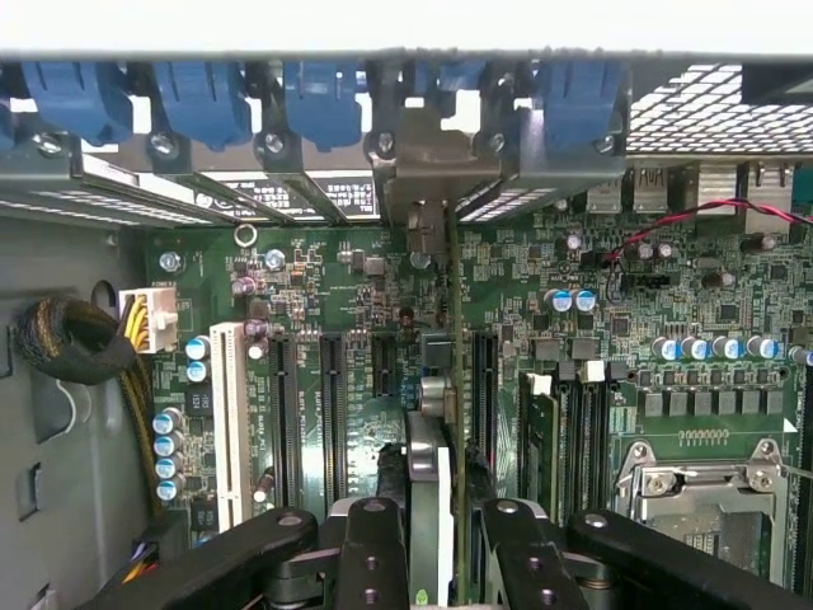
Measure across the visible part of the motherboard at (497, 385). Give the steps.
Physical size: about 27.7 cm
Endpoints: (152, 365), (804, 403)
Size in the image = sqrt((804 - 152)^2 + (403 - 365)^2) = 653 px
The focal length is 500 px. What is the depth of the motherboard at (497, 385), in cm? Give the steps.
Distance from the camera = focal length * physical size / size in the image = 500 * 27.7 / 653 = 21.2 cm
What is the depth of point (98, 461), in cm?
18.1
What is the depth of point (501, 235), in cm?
20.4
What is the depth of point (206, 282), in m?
0.202
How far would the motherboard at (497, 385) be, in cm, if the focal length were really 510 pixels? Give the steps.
Distance from the camera = focal length * physical size / size in the image = 510 * 27.7 / 653 = 21.6 cm
